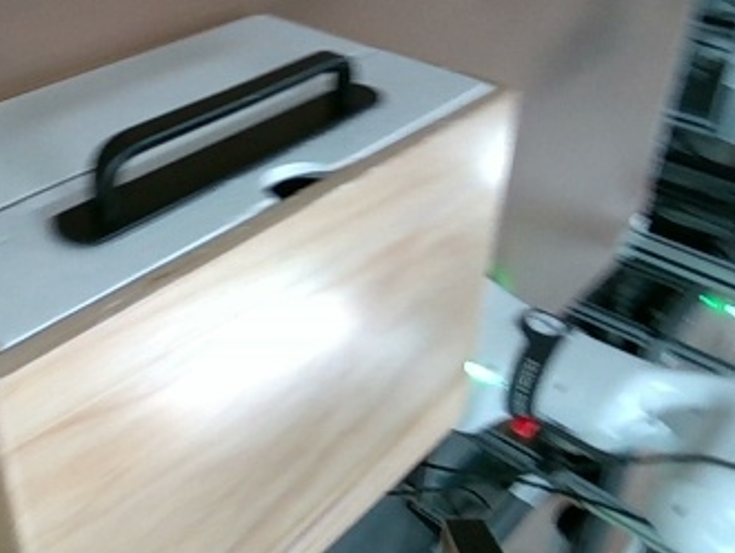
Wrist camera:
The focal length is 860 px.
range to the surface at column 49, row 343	29.4 centimeters
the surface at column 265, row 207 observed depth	37.6 centimeters
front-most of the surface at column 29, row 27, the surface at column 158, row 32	The surface at column 29, row 27
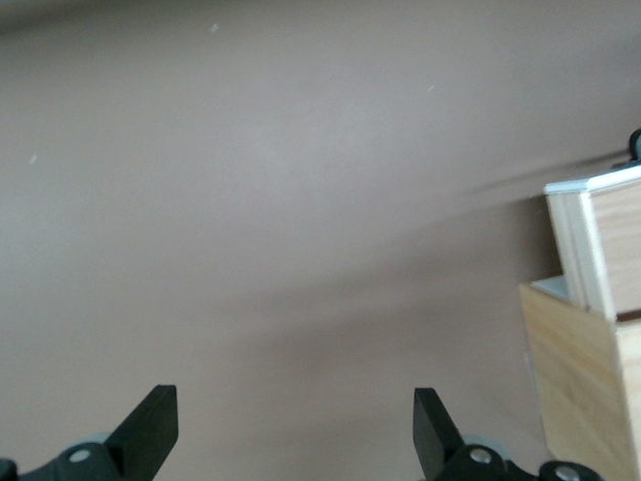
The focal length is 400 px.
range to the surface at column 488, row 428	59.2 centimeters
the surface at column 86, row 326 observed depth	60.6 centimeters
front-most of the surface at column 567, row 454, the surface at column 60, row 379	The surface at column 567, row 454
